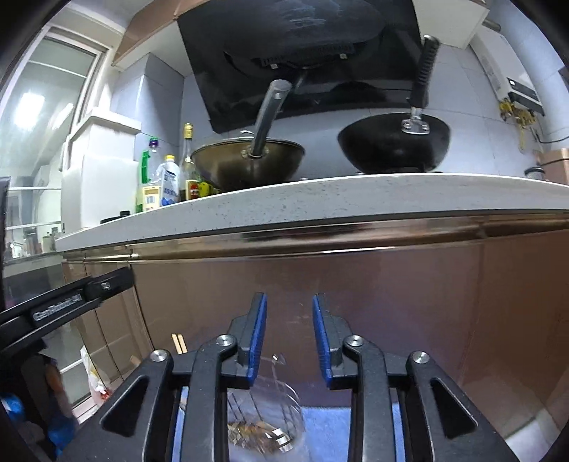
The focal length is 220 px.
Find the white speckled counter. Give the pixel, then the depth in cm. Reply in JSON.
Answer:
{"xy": [320, 198], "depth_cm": 23.0}

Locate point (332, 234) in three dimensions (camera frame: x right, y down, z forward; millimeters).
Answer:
(47, -9, 238)

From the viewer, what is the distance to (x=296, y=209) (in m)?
0.237

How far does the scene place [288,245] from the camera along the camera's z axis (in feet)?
0.823

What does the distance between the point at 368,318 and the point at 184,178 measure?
0.666 meters

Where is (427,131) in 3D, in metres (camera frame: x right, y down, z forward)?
(0.281, -0.225, 0.338)

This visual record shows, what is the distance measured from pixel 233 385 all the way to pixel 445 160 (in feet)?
3.088

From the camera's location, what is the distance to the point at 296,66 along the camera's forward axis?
58.5 cm

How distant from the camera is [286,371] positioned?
10.93 inches

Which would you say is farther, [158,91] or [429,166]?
[158,91]

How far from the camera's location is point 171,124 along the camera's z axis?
2.714 ft

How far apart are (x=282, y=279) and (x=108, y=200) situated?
0.560 m

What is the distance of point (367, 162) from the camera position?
47.7 cm

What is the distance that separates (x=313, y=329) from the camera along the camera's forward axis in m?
0.260

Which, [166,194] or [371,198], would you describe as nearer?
[371,198]

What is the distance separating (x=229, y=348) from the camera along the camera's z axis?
76mm

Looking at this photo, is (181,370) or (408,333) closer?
(181,370)

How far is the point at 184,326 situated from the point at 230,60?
831 millimetres
